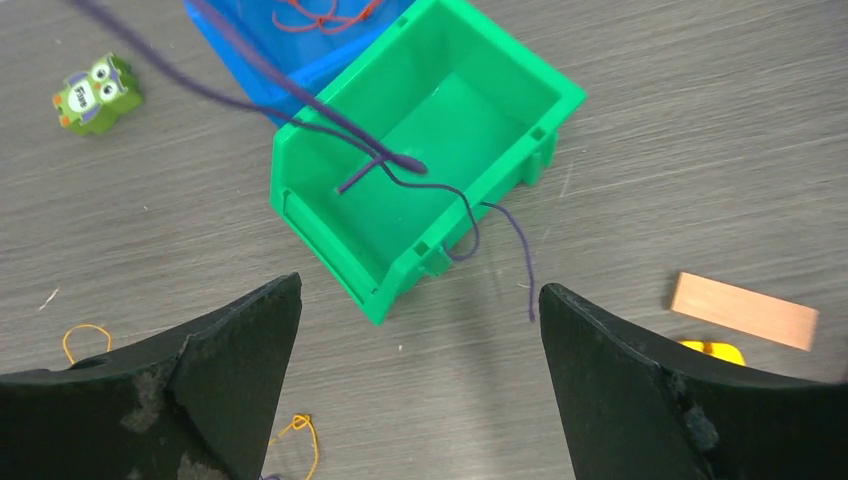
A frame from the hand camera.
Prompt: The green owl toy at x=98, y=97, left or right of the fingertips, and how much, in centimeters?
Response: left 28.6 centimeters

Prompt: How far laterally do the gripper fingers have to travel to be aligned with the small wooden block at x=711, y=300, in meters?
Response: right 0.177 meters

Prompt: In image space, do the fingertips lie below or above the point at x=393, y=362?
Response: above

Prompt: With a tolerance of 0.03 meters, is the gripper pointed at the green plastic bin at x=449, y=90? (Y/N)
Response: N

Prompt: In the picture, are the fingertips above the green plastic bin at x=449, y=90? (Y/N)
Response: N

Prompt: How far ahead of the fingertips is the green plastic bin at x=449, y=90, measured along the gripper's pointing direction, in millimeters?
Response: 218 millimeters

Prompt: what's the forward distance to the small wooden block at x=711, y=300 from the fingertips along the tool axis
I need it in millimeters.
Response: 57 millimeters

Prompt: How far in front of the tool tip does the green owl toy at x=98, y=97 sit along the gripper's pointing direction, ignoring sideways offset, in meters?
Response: 0.253 meters

